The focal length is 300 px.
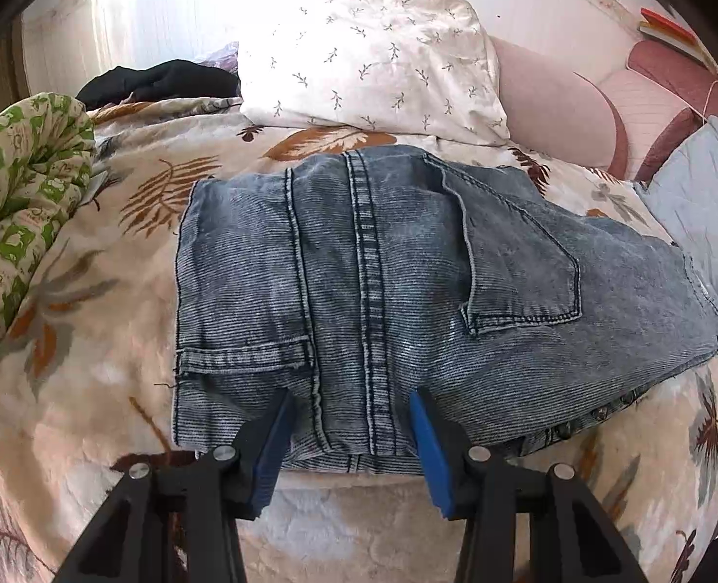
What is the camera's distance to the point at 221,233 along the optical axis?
132 mm

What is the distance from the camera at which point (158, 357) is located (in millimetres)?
127

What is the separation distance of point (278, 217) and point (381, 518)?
0.458ft

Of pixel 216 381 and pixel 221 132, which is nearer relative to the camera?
pixel 216 381

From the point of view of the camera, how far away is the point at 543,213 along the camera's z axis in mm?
201

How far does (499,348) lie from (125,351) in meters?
0.192

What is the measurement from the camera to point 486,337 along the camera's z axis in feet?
0.406

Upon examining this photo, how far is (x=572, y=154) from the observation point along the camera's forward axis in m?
0.432

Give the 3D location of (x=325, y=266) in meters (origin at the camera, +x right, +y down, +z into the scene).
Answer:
(-0.014, -0.011, 0.128)

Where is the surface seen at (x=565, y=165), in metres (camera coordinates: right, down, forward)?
(0.368, -0.234, 0.405)

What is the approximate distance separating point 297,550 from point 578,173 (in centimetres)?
60.8

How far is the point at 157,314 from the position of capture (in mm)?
142

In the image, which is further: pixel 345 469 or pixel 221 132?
pixel 221 132

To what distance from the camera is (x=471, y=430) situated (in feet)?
0.347

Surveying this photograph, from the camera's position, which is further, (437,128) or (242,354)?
(437,128)

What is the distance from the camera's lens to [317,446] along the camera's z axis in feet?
0.329

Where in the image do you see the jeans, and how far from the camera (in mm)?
[379, 296], 126 mm

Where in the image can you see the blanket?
(111, 335)

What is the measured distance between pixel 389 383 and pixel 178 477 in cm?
8.3
